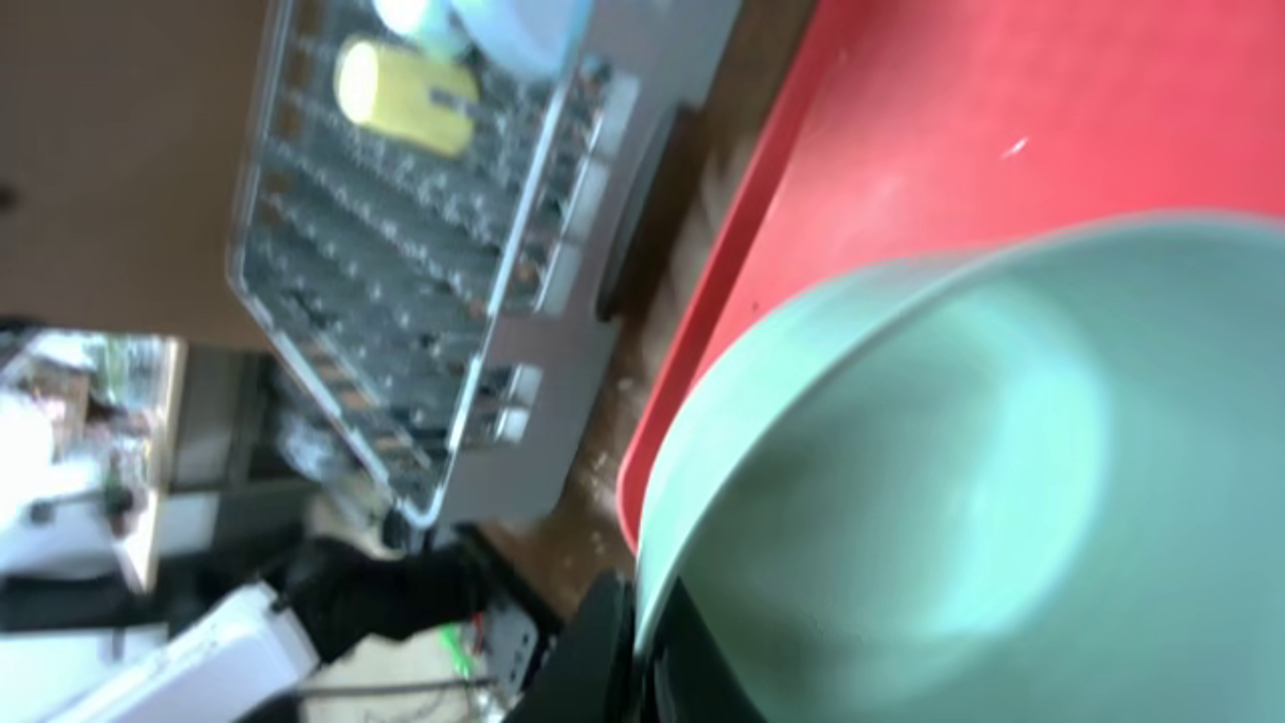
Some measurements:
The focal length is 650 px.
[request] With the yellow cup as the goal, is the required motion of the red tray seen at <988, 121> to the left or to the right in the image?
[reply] Left.
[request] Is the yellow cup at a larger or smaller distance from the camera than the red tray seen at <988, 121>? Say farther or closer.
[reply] Farther.
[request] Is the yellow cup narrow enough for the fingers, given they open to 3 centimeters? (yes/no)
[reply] No.
